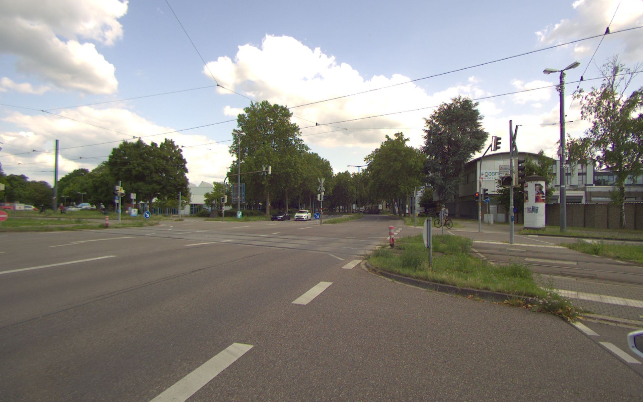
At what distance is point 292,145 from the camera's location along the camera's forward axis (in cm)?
5516

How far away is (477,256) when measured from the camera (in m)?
9.61

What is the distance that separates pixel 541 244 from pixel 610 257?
3.35 metres

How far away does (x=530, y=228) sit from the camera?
22.3 metres

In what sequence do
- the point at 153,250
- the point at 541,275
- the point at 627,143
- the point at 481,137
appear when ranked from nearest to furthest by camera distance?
the point at 541,275 → the point at 153,250 → the point at 627,143 → the point at 481,137

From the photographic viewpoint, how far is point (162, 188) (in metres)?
53.7

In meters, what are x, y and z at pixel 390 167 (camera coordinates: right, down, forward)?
(9.59, -4.95, 47.71)

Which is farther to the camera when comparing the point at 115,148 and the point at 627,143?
the point at 115,148

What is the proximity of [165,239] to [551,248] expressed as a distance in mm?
14922

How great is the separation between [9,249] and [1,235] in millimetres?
7491

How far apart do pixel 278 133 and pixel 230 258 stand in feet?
146

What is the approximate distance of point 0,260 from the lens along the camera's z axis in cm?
813

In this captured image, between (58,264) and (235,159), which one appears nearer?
(58,264)

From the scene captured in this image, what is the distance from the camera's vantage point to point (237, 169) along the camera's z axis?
44788 mm

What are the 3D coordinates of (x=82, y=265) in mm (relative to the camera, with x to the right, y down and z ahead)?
(-5605, 1375, 7649)

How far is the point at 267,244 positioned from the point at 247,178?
38.1 meters

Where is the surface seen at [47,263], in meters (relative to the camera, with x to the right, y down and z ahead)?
(-6.60, 1.37, 7.87)

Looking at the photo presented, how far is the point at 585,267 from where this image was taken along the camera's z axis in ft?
26.7

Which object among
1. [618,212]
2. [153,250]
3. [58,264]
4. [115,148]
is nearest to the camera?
[58,264]

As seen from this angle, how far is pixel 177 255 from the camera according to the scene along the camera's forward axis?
9121mm

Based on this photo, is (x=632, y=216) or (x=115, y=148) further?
(x=115, y=148)

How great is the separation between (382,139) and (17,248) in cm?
4452

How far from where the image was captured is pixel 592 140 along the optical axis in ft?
90.0
